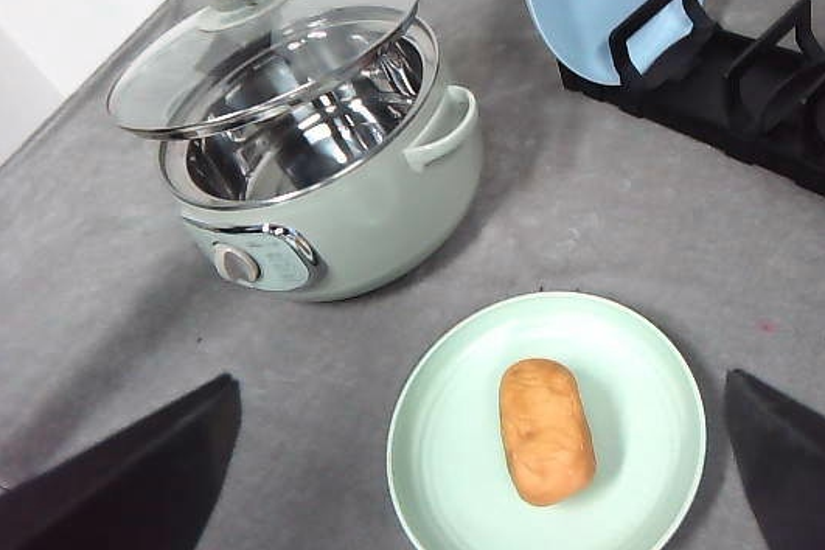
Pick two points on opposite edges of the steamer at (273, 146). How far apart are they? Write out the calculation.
True size ≈ 23.0 cm
Opposite edges: (180, 209), (435, 39)
Size in pixels = √((435 - 180)² + (209 - 39)²) = 306 px
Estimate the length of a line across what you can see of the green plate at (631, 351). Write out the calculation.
True size ≈ 19.8 cm
Opposite edges: (387, 446), (706, 446)
Size in pixels = 706 - 387 = 319 px
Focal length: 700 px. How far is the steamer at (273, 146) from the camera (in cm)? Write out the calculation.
Distance from the camera = focal length × true size / size in pixels = 700 × 23.0 / 306 = 52.6 cm
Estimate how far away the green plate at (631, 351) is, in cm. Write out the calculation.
Distance from the camera = focal length × true size / size in pixels = 700 × 19.8 / 319 = 43.4 cm
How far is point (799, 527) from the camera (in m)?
0.100
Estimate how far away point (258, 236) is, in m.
0.497
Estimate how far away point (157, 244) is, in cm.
70.4
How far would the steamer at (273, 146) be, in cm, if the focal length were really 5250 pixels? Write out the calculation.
Distance from the camera = focal length × true size / size in pixels = 5250 × 23.0 / 306 = 394.6 cm
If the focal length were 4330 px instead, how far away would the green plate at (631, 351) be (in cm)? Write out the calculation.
Distance from the camera = focal length × true size / size in pixels = 4330 × 19.8 / 319 = 268.8 cm
